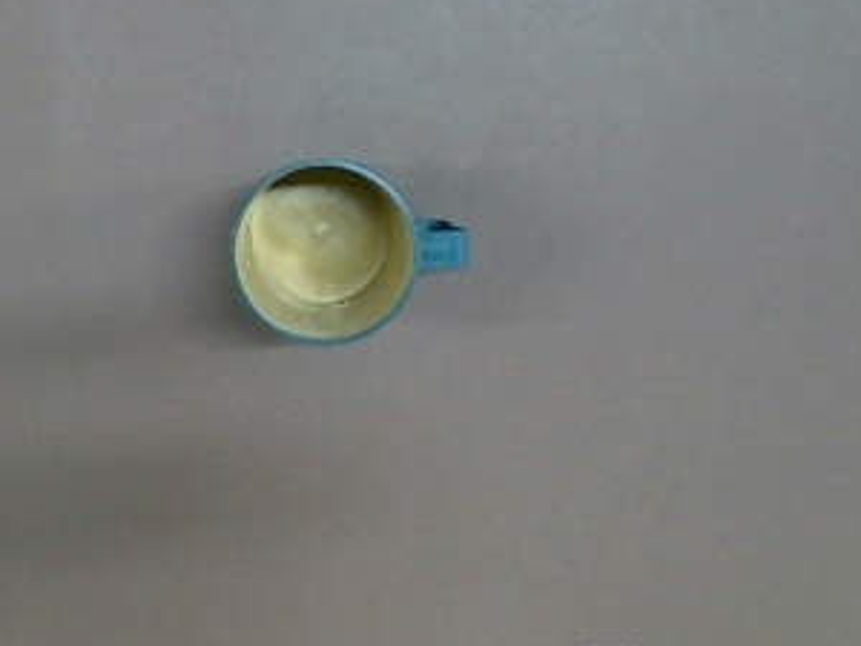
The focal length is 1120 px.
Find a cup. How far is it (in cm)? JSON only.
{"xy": [331, 248], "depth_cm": 57.1}
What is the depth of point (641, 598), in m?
0.609
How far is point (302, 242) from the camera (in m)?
0.571
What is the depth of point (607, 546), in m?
0.605
